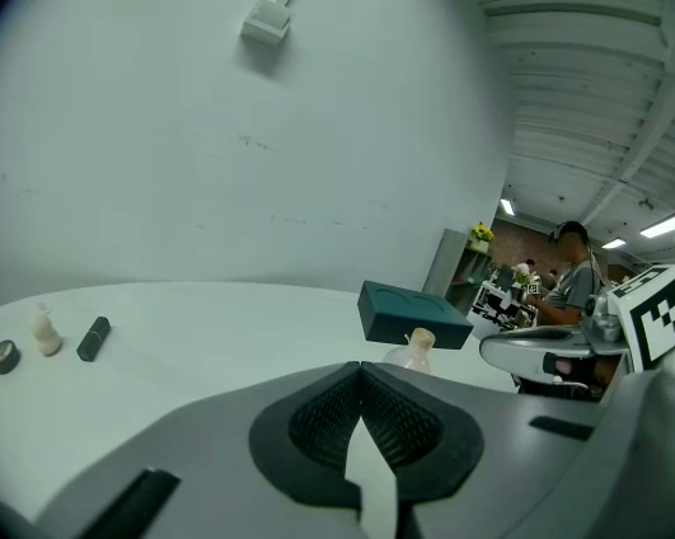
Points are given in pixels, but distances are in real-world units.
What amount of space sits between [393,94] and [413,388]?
71.1 cm

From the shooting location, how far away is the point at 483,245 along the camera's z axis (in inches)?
42.72

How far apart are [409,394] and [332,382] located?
0.118 ft

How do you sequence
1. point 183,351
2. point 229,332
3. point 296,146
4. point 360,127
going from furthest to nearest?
point 360,127
point 296,146
point 229,332
point 183,351

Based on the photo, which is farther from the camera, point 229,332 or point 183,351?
point 229,332

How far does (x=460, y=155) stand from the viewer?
0.75 m

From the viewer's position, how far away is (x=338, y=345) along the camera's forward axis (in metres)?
0.34

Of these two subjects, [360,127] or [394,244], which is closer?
[360,127]

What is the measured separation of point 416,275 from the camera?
2.988ft

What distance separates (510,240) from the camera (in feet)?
11.78

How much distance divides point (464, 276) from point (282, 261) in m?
1.09

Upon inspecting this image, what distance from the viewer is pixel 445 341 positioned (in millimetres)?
371

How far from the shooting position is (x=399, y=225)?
27.39 inches

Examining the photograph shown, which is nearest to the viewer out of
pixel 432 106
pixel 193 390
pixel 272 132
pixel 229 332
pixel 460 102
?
pixel 193 390

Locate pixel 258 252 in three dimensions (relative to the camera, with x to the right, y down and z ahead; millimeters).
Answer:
(-191, -41, 455)

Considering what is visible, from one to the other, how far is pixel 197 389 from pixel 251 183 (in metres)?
0.38

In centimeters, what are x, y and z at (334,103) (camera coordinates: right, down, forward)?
(-1.5, -41.1, 39.1)

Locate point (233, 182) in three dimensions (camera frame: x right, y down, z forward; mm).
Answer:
(-221, -181, 363)

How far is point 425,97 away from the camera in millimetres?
507

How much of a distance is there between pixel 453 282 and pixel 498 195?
1.09 m

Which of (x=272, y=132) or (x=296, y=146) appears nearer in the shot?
(x=272, y=132)

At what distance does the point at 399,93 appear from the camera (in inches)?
18.00

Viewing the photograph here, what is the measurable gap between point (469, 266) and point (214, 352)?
1281 millimetres
